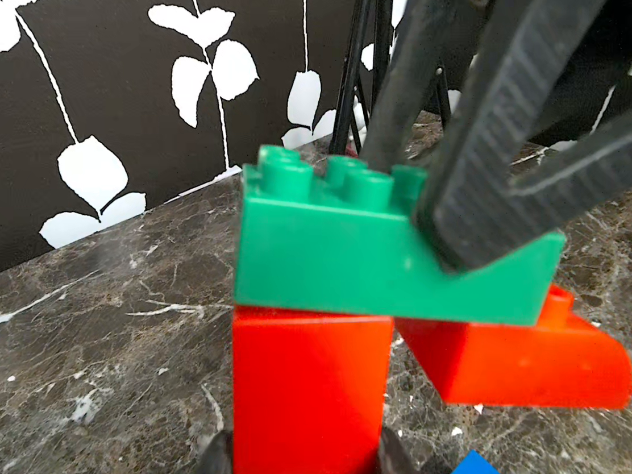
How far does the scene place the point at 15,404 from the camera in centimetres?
30.9

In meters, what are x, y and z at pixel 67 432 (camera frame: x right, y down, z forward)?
(-0.194, 0.142, 0.291)

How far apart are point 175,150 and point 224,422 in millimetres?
390

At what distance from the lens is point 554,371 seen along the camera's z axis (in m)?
0.08

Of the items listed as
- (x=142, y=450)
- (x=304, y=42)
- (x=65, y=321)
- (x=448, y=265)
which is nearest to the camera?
(x=448, y=265)

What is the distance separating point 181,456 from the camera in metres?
0.28

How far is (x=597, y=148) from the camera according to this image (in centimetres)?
6.5

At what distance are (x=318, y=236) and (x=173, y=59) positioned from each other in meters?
0.53

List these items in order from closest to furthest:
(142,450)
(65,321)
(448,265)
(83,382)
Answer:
(448,265) < (142,450) < (83,382) < (65,321)

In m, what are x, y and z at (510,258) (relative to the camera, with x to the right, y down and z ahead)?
(0.036, 0.004, 0.073)

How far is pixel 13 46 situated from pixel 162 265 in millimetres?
269

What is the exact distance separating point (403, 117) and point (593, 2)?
4.4 cm

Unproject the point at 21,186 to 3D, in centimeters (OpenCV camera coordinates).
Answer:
(-35.9, -5.8, 44.5)

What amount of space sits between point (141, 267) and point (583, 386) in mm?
440

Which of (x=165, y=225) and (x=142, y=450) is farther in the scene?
(x=165, y=225)

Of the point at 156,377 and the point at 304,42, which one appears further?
the point at 304,42

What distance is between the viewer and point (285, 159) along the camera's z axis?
0.07 metres

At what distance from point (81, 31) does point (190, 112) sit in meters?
0.16

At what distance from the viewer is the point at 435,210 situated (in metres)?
0.06

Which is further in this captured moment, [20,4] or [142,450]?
[20,4]

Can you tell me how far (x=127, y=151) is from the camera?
51.1 cm

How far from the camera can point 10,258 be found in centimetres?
46.9

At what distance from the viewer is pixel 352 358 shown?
7.5 centimetres
